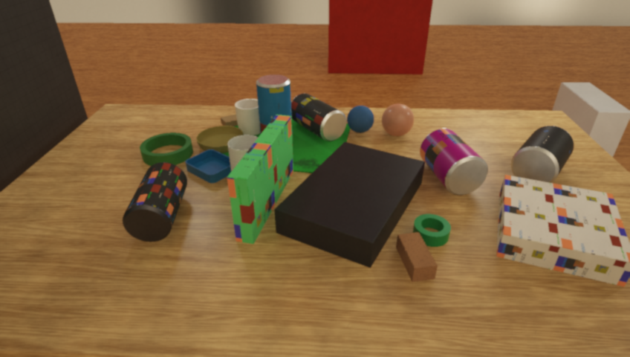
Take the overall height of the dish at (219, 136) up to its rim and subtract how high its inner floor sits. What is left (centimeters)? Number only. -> 1.4
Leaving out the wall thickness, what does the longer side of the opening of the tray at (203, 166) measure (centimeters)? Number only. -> 7.4
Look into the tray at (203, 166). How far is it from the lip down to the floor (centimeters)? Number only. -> 1.5
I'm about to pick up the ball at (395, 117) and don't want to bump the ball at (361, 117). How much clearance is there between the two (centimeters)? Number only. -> 1.5
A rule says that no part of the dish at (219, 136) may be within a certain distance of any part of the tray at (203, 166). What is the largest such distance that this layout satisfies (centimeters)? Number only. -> 0.9
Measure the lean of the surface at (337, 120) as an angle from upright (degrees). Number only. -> 0
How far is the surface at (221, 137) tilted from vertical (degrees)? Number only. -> 90
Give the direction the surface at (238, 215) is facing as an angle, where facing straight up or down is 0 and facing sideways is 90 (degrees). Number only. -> 90
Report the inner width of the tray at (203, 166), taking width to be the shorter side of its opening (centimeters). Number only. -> 5.9
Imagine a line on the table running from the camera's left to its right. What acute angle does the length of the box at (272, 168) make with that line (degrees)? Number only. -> 76
